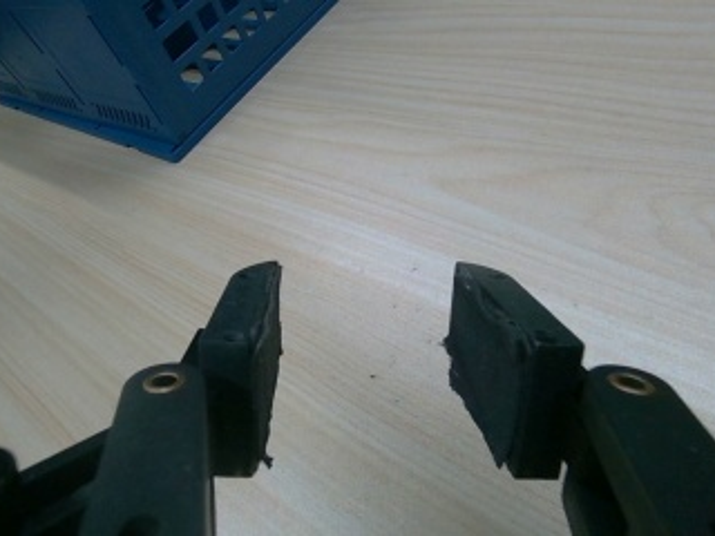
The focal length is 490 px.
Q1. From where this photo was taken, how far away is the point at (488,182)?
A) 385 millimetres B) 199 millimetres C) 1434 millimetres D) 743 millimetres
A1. B) 199 millimetres

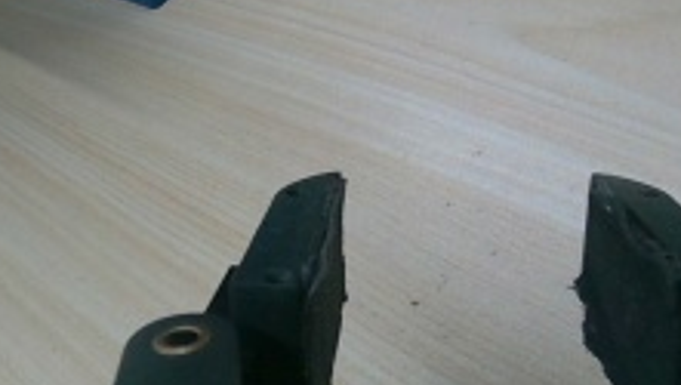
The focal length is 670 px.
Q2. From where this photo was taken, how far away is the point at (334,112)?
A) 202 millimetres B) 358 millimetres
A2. A) 202 millimetres

